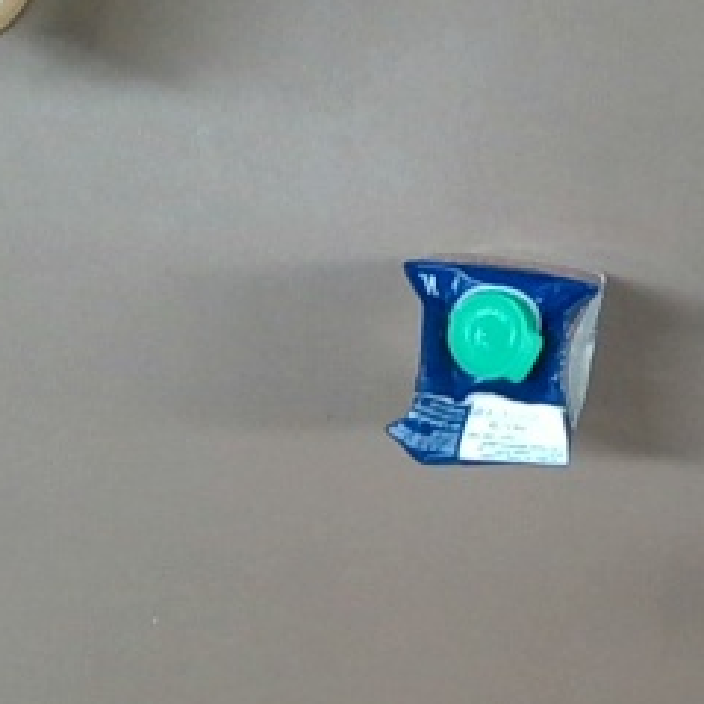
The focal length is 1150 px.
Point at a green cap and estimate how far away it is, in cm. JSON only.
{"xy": [496, 325], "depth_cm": 39.3}
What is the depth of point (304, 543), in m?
0.623
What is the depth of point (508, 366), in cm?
39.3
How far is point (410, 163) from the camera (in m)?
0.584
